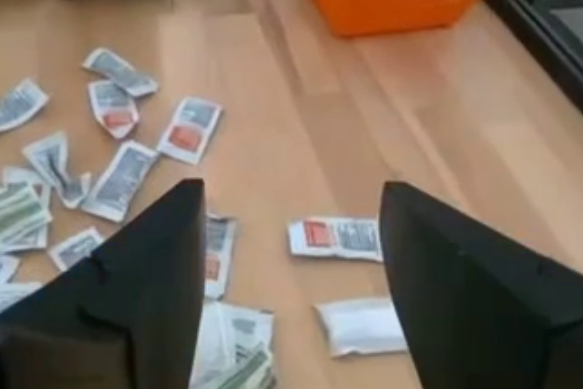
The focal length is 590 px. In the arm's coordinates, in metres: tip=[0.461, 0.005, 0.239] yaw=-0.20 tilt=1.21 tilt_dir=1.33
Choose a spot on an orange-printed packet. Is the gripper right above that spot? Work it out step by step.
Orange-printed packet: pixel (189, 131)
Where the gripper would land: below the image
Error right in the image ≈ -0.020 m
Error up in the image ≈ 0.243 m
Image right, in the arm's axes = (cos(yaw), sin(yaw)) = (cos(-0.20), sin(-0.20)) = (0.980, -0.199)
Image up, in the arm's axes = (-sin(yaw), cos(yaw)) = (0.199, 0.980)
Move = error right * image right + error up * image up = -0.020 * (0.980, -0.199) + 0.243 * (0.199, 0.980) = (0.029, 0.242) m
Target = tip + move = (0.461, 0.005) + (0.029, 0.242) = (0.490, 0.247) m
Distance to move = sqrt(0.029^2 + 0.242^2) = 0.244 m
Lined up (within 0.02 m)? 0.244 >= 0.02, so no
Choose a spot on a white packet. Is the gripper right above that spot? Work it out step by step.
White packet: pixel (363, 326)
Where the gripper would land: below the image
Error right in the image ≈ 0.089 m
Error up in the image ≈ 0.106 m
Image right, in the arm's axes = (cos(yaw), sin(yaw)) = (cos(-0.20), sin(-0.20)) = (0.980, -0.199)
Image up, in the arm's axes = (-sin(yaw), cos(yaw)) = (0.199, 0.980)
Move = error right * image right + error up * image up = 0.089 * (0.980, -0.199) + 0.106 * (0.199, 0.980) = (0.108, 0.086) m
Target = tip + move = (0.461, 0.005) + (0.108, 0.086) = (0.569, 0.091) m
Distance to move = sqrt(0.108^2 + 0.086^2) = 0.138 m
Lined up (within 0.02 m)? 0.138 >= 0.02, so no
